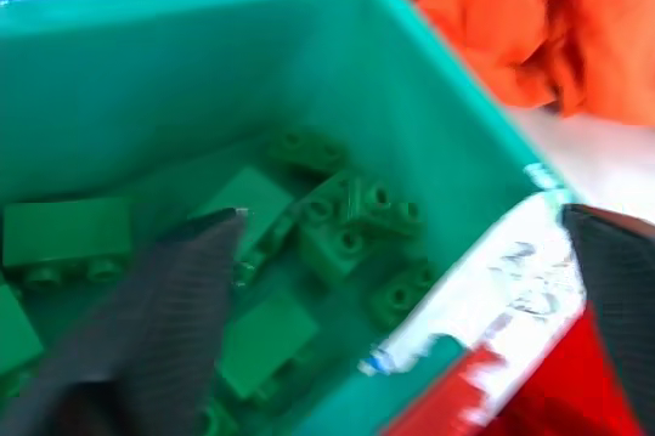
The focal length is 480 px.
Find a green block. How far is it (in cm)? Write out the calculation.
Location: (271, 334)
Opposite edges: (224, 378), (300, 305)
Size in pixels = sqrt((300 - 224)^2 + (378 - 305)^2) = 105 px
Real size ≈ 3.2 cm
Depth = focal length * real size / size in pixels = 480 * 3.2 / 105 = 14.6 cm
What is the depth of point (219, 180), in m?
0.18
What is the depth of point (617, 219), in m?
0.09
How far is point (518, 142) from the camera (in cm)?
15.2
